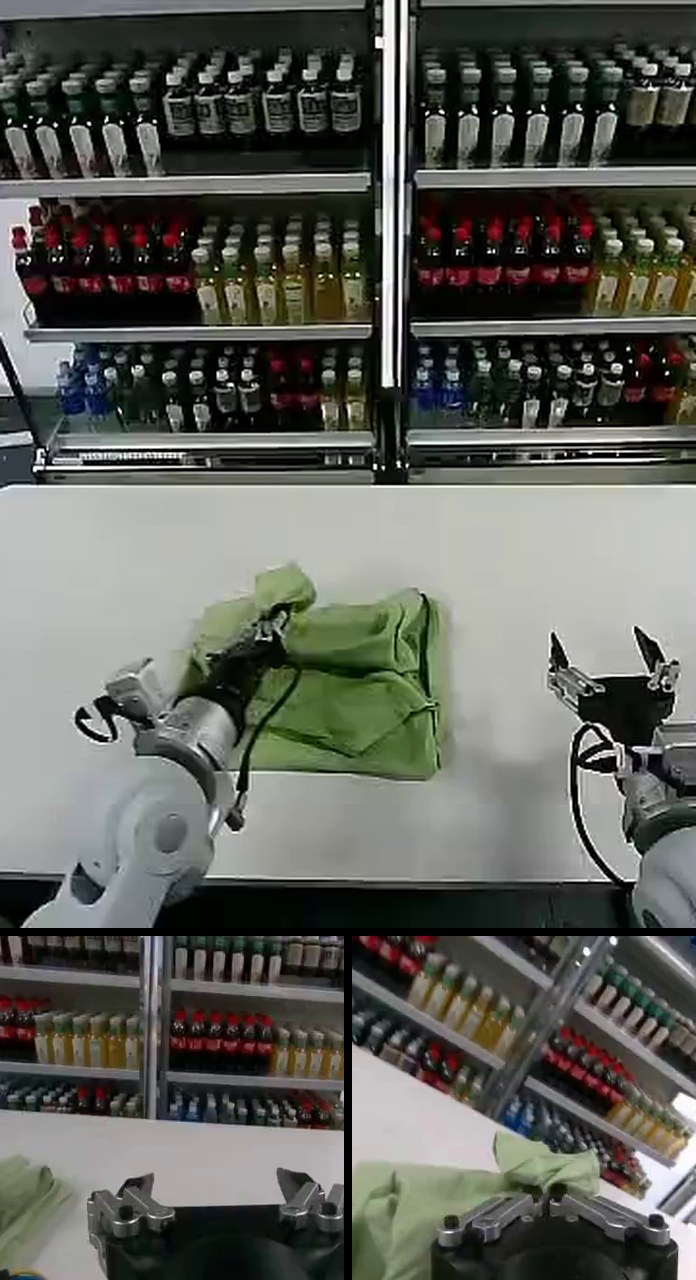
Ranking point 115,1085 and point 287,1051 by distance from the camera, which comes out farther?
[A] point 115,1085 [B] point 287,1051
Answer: A
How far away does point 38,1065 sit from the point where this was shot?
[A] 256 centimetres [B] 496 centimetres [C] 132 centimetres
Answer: C
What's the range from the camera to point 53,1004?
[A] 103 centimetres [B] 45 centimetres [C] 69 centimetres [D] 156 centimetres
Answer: D
